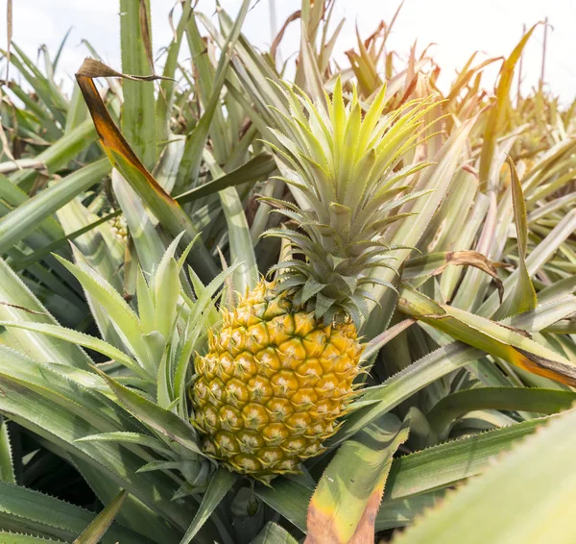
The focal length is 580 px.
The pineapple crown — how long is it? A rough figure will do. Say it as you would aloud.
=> Eighteen centimetres.
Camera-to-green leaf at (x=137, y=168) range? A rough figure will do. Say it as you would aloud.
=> Fifty-seven centimetres.
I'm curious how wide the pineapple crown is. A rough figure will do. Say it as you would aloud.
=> Twelve centimetres.
